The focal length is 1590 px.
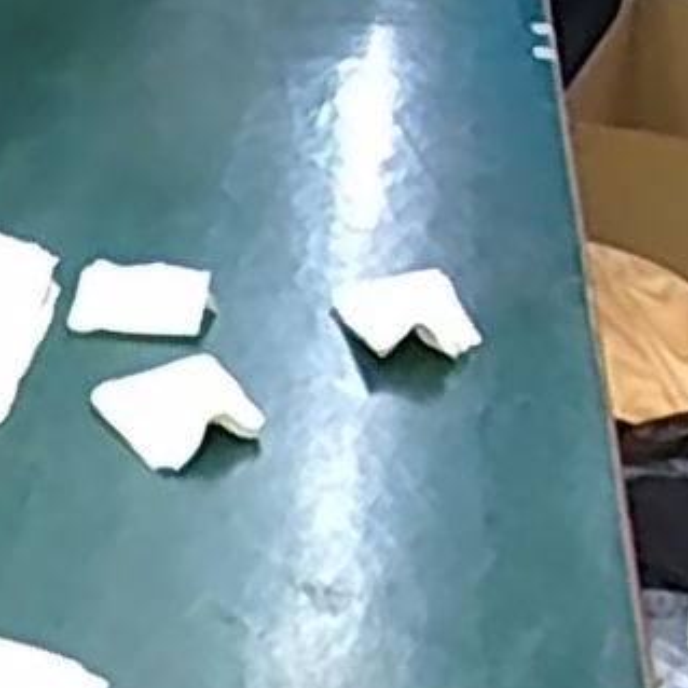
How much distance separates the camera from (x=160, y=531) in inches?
21.59

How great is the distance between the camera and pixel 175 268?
677mm

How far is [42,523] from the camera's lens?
547mm

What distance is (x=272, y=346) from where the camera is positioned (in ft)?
2.11

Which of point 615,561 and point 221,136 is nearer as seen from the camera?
point 615,561

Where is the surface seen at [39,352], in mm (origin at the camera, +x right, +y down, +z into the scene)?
(-121, 3, 631)

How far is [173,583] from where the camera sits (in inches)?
20.67

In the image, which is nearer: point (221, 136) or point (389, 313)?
point (389, 313)

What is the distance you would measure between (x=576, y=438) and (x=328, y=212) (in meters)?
0.19

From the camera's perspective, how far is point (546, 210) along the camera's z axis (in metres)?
0.74

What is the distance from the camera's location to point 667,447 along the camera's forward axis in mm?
830

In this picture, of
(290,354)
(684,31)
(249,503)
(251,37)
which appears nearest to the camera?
(249,503)

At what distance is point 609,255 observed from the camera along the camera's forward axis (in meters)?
1.28

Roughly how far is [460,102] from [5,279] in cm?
28.6

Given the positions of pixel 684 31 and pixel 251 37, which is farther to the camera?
pixel 684 31

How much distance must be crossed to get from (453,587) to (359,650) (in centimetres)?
4.5

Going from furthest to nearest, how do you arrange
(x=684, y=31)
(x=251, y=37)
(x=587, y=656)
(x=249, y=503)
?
(x=684, y=31) > (x=251, y=37) > (x=249, y=503) > (x=587, y=656)

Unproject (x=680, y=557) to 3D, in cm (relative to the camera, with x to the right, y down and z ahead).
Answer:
(17.5, 11.0, 84.6)

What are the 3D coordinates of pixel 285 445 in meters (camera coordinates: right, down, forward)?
(-0.021, 0.037, 0.587)

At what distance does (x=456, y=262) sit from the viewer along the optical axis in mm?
706

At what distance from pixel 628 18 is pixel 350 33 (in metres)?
0.72

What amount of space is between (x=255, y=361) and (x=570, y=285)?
142 millimetres

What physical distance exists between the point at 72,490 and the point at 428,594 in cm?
13.1
